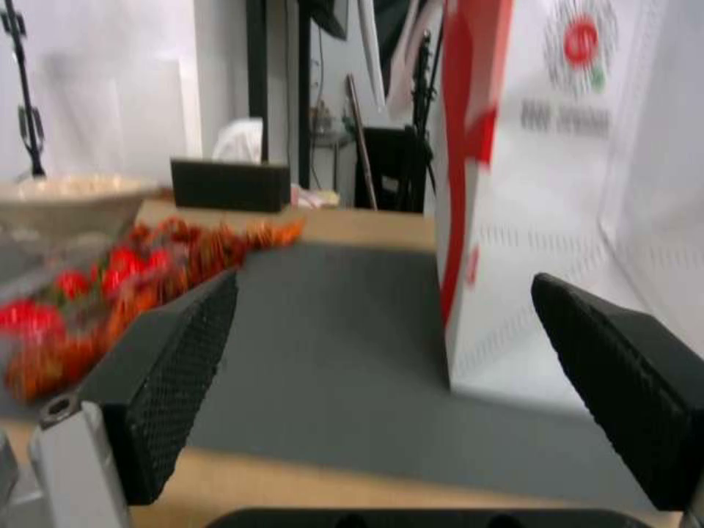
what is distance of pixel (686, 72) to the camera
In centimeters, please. 20.4 centimeters
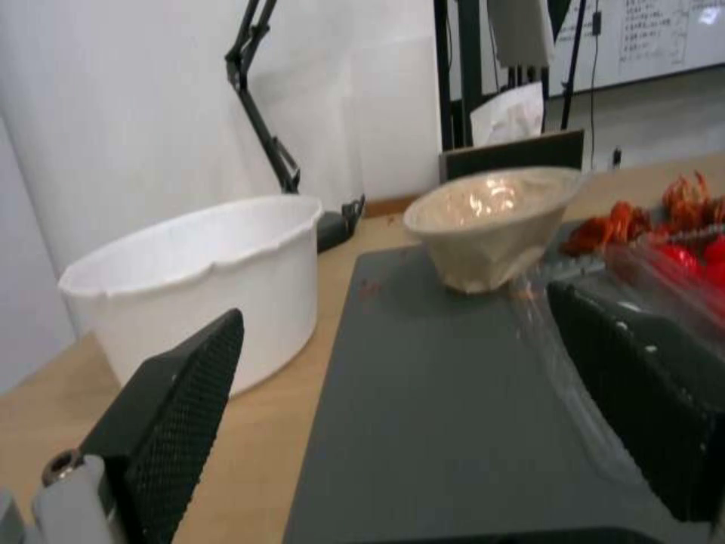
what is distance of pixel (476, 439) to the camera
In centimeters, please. 22.4 centimeters
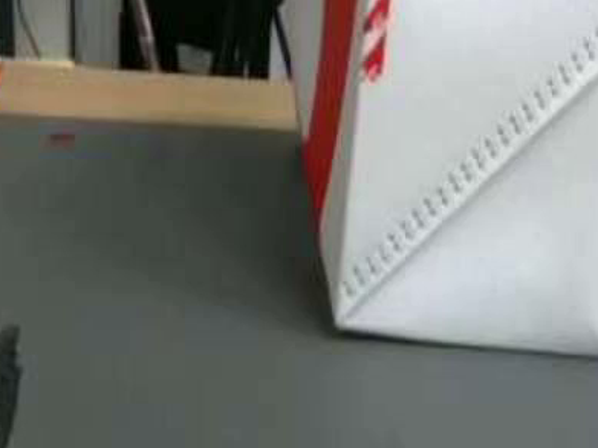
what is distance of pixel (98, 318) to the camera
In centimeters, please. 25.4 centimeters
